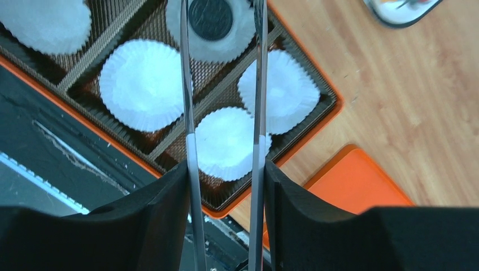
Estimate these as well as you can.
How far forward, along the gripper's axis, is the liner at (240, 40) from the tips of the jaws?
That'd be 17 cm.
